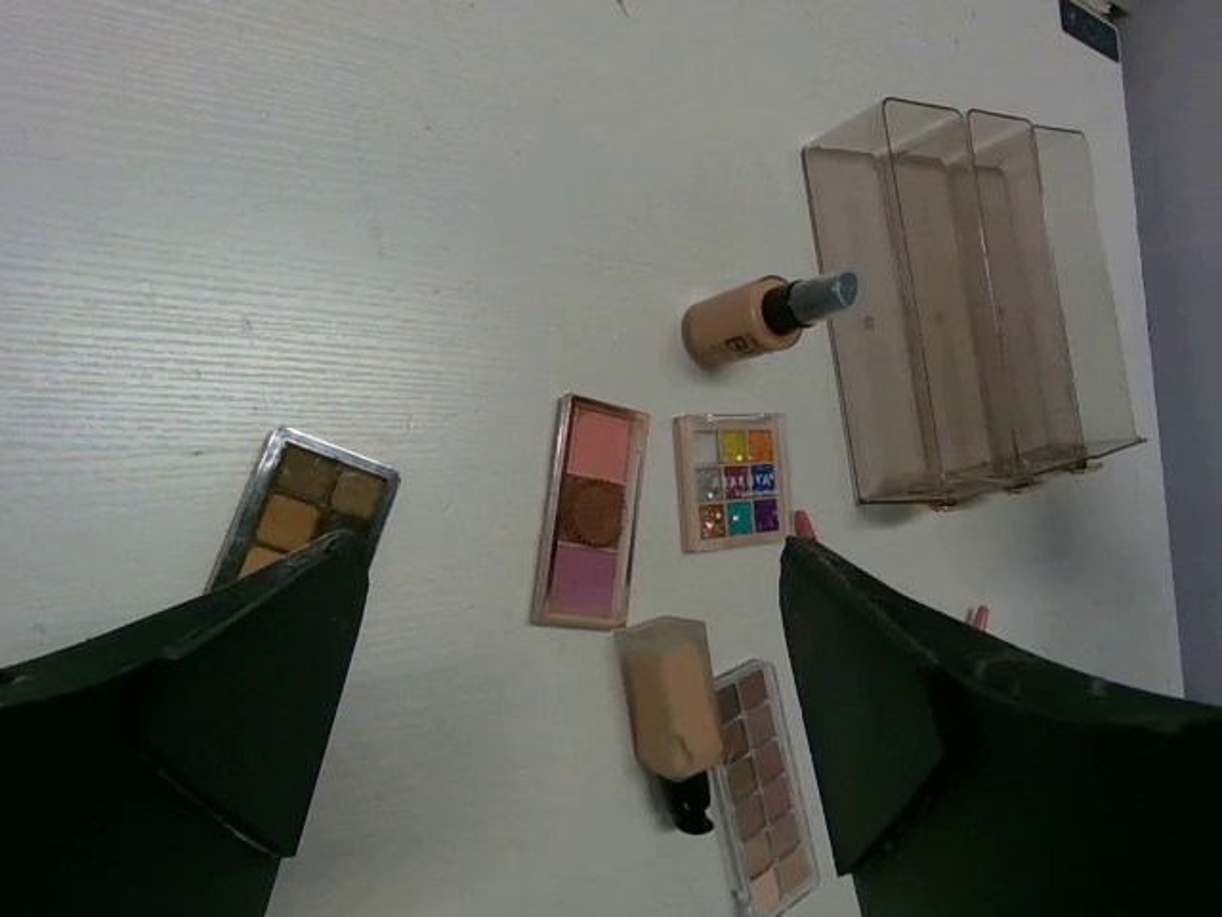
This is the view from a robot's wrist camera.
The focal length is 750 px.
**If you stuck a marker halfway between the brown palette at (312, 488) and the multicoloured palette at (728, 453), which side of the marker would the brown palette at (312, 488) be on, left or right?**
left

**Should I advise someone starting from the brown palette at (312, 488) to search to the right in the image for the tan bottle at (760, 316)?**
yes

